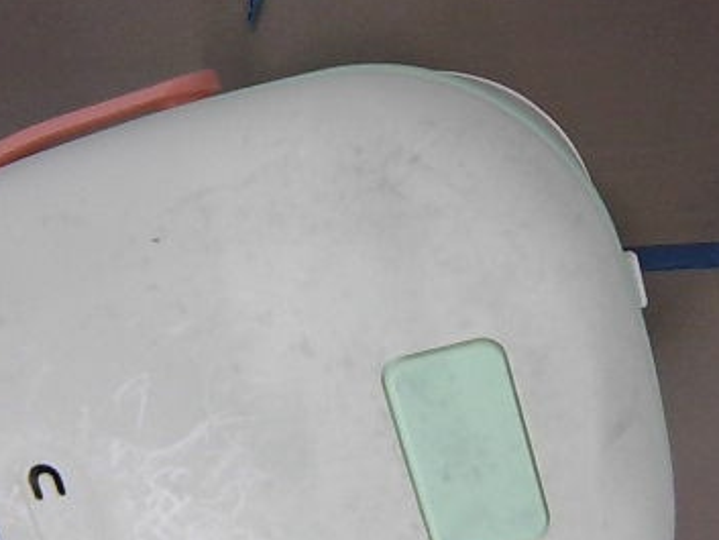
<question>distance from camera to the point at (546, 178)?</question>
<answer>18.7 cm</answer>
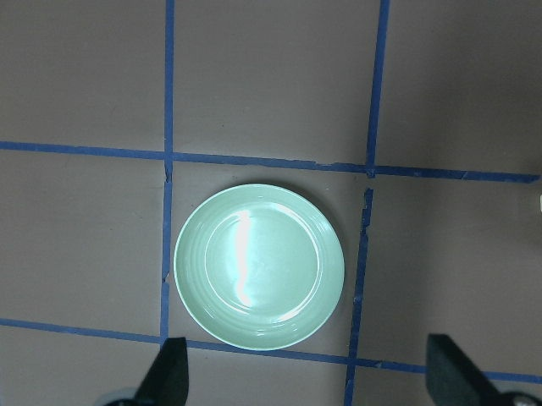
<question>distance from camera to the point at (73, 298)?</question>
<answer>52.0 cm</answer>
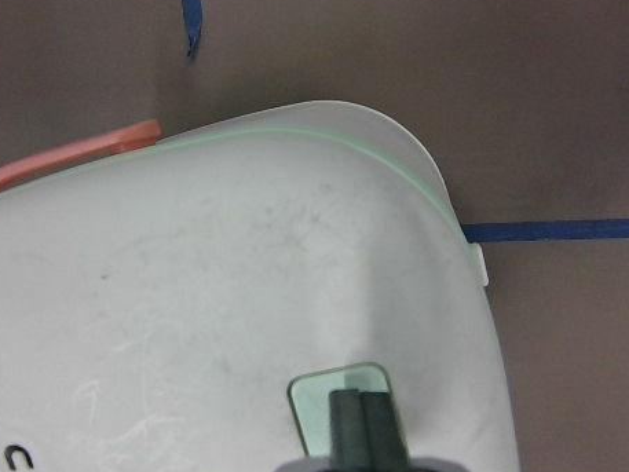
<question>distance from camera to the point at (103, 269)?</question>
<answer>16.0 cm</answer>
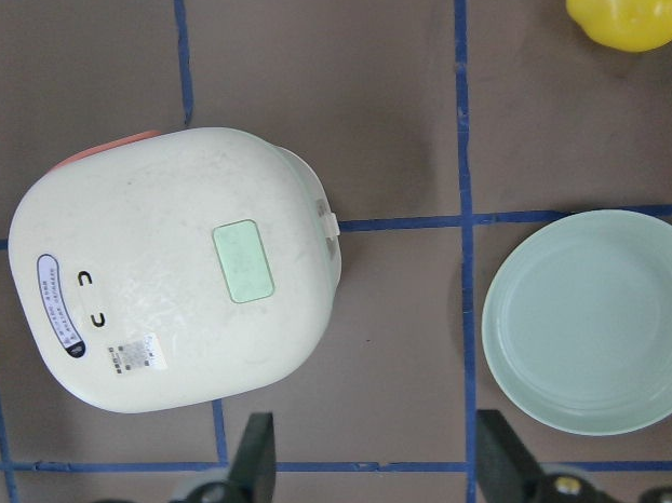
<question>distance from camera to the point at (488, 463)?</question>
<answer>13.8 cm</answer>
